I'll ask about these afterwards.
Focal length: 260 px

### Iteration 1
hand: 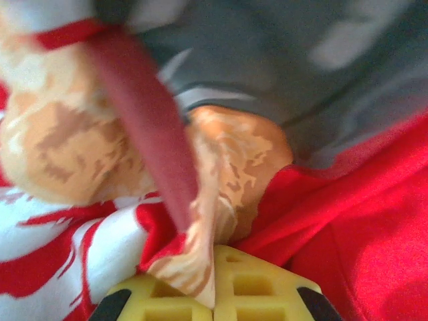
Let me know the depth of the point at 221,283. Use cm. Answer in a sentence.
The depth of the point at 221,283 is 6.5 centimeters.
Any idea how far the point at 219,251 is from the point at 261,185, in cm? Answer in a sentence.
A straight line from the point at 219,251 to the point at 261,185 would be 2.7 centimeters long.
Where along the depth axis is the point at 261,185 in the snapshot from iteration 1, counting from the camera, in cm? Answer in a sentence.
Measured from the camera, the point at 261,185 in the snapshot from iteration 1 is 9.4 centimeters away.

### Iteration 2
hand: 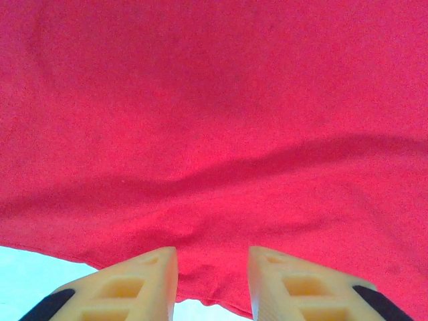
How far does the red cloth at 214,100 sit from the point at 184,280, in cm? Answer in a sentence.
The straight-line distance between the point at 184,280 and the red cloth at 214,100 is 12.1 centimeters.
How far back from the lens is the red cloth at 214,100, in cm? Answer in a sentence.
The camera is separated from the red cloth at 214,100 by 15.8 centimeters.
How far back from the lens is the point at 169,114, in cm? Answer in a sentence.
In camera coordinates, the point at 169,114 has a depth of 15.8 centimeters.

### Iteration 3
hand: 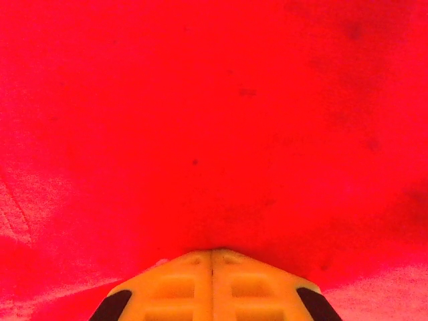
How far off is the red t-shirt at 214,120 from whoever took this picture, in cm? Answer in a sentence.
The distance between the lens and the red t-shirt at 214,120 is 6.4 centimeters.
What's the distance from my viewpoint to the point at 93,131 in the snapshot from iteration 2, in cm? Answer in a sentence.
From where the picture was taken, the point at 93,131 in the snapshot from iteration 2 is about 15.9 centimeters away.

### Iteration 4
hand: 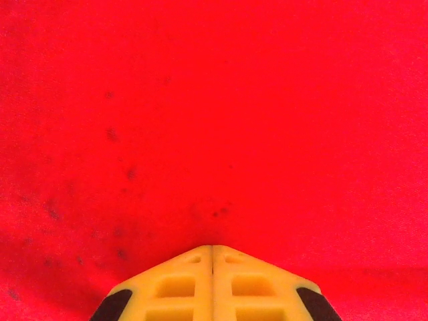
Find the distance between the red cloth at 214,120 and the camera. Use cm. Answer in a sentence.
From the look of it, the red cloth at 214,120 is 8.0 centimeters from the camera.

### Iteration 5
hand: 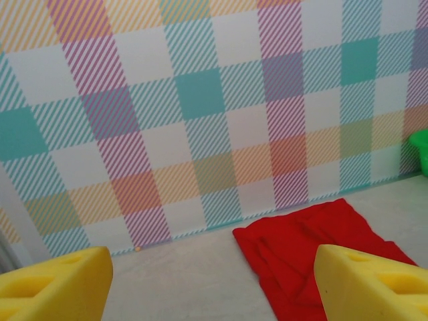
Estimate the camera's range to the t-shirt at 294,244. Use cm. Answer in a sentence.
The range from the camera to the t-shirt at 294,244 is 48.8 centimeters.
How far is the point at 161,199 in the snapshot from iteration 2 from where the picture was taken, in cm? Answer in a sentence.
The distance between the lens and the point at 161,199 in the snapshot from iteration 2 is 16.8 centimeters.
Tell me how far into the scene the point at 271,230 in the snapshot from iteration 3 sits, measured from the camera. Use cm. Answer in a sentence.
The range from the camera to the point at 271,230 in the snapshot from iteration 3 is 8.0 centimeters.
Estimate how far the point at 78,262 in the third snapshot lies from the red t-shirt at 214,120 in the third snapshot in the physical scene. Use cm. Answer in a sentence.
The red t-shirt at 214,120 in the third snapshot and the point at 78,262 in the third snapshot sit about 7.4 centimeters from each other.
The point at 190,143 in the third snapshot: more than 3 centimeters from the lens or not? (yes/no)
Yes.
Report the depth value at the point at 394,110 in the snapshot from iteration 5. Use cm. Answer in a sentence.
The distance from the camera to the point at 394,110 in the snapshot from iteration 5 is 61.8 centimeters.
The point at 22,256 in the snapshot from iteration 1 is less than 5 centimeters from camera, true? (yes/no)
No.
